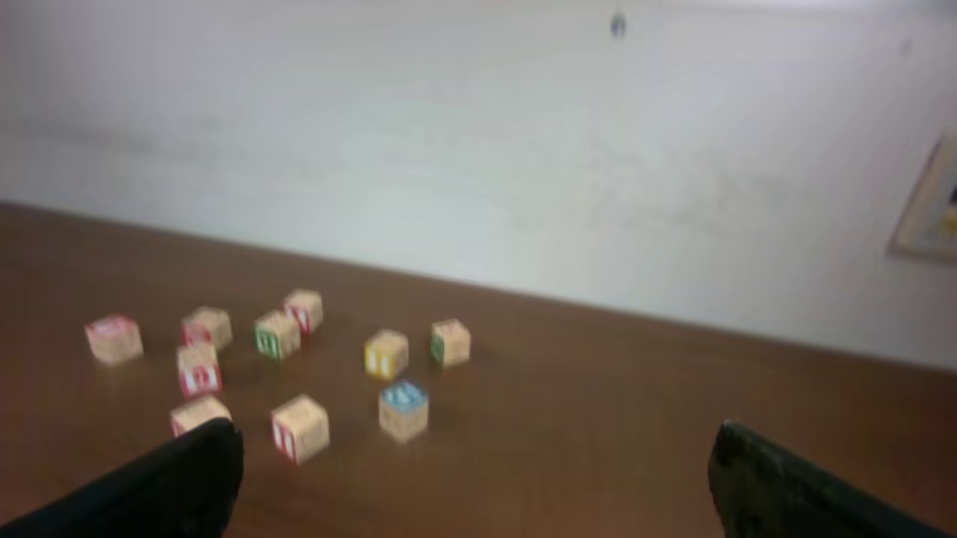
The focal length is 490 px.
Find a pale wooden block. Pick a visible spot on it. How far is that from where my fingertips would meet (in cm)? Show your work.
Where the fingertips would meet: at (473, 445), depth ≈ 9.5 cm
Pale wooden block: at (111, 334), depth ≈ 44.2 cm
Forward = object depth - fingertip depth = 44.2 - 9.5 = 34.7 cm
Right of the fingertips ≈ -33.4 cm
Down from the fingertips ≈ 2.6 cm
Distance = sqrt(forward^2 + right^2 + down^2) = sqrt(34.7^2 + (-33.4)^2 + 2.6^2) = 48.2 cm
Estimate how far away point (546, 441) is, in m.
0.41
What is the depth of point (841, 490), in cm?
6.6
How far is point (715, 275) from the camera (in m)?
0.60
